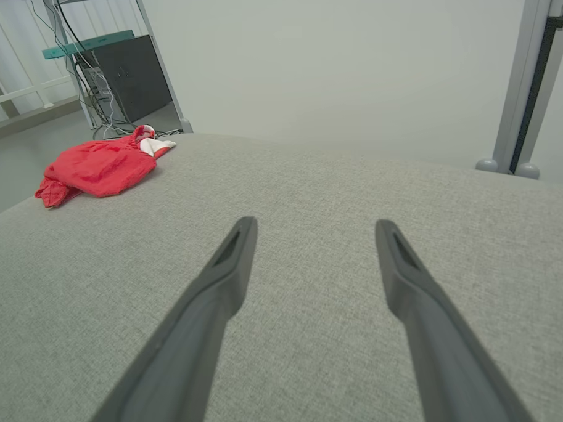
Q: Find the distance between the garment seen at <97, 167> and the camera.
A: 421 mm
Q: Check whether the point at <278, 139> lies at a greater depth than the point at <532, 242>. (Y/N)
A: Y
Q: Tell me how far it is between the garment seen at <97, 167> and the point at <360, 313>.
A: 392 mm
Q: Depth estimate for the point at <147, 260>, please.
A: 280 mm
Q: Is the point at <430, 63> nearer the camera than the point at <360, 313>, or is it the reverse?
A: The point at <360, 313>
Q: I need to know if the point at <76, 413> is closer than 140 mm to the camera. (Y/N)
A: N
